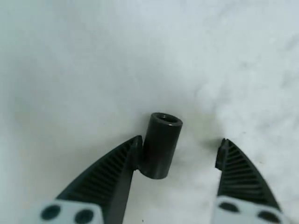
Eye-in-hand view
From the look of it, the black sleeve at (x=161, y=146) is 0.13 m from the camera.
Comparing how far the spot at pixel (x=84, y=35) and the spot at pixel (x=56, y=153) are from the camera, the nearer is the spot at pixel (x=84, y=35).
From the lens, the spot at pixel (x=49, y=194) is about 0.17 m away.
The camera is separated from the spot at pixel (x=207, y=99) by 0.14 m.
When the spot at pixel (x=0, y=40) and the spot at pixel (x=80, y=187) are compared by distance to the camera, the closer is the spot at pixel (x=80, y=187).
The camera sees the spot at pixel (x=94, y=22) at a depth of 0.13 m.
